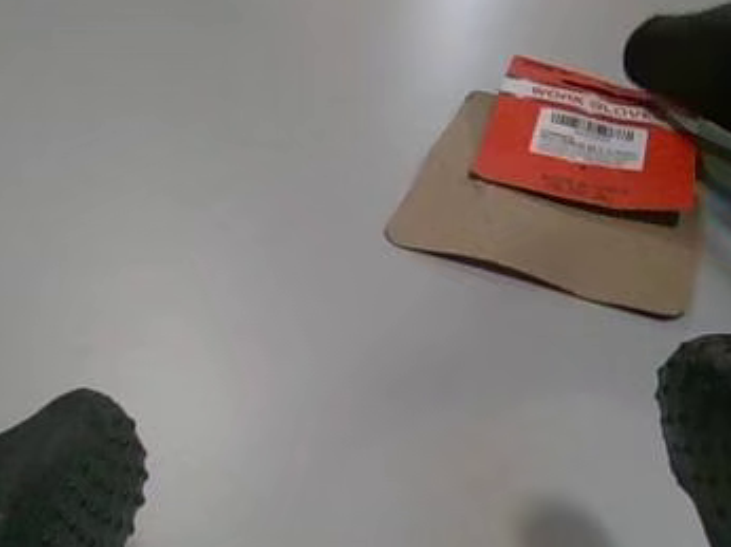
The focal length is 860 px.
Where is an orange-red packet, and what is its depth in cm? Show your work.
Position in the image: (579, 138)
Edge pixels: (491, 115), (693, 171)
Span in the image = sqrt((693 - 491)^2 + (171 - 115)^2) = 210 px
Actual span ≈ 5.4 cm
Depth = focal length * actual span / span in the image = 860 * 5.4 / 210 = 22.1 cm
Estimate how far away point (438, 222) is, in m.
0.203
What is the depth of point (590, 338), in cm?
18.1
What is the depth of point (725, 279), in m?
0.197
